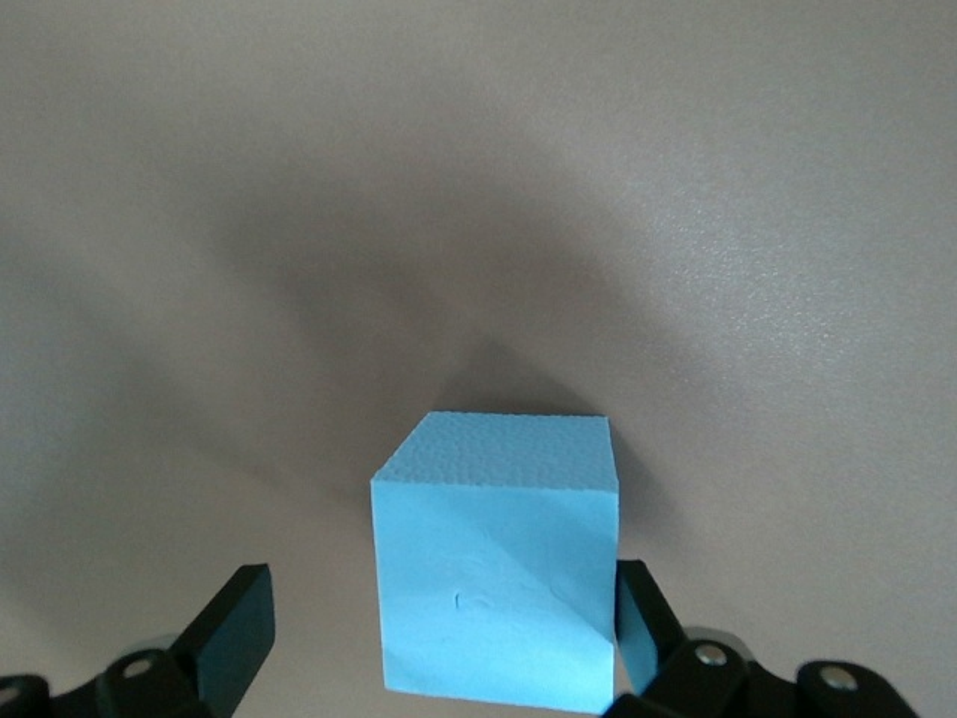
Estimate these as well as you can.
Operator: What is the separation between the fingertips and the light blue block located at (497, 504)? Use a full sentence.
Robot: The light blue block located at (497, 504) sits 5 cm from the gripper's fingertips.
